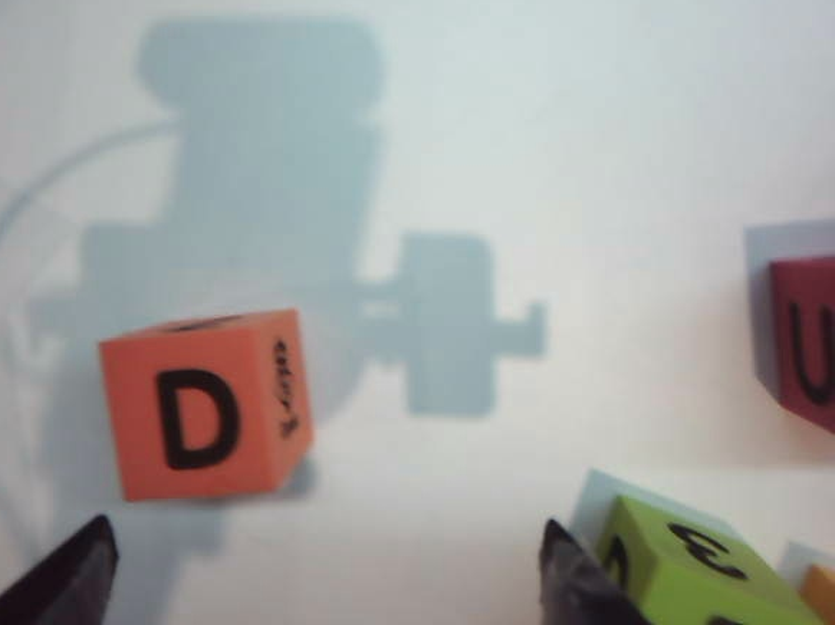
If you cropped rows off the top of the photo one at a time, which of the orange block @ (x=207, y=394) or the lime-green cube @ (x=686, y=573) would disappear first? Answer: the orange block
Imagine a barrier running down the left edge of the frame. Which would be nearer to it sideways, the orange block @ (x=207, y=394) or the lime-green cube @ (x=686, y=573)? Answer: the orange block
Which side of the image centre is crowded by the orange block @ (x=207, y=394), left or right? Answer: left
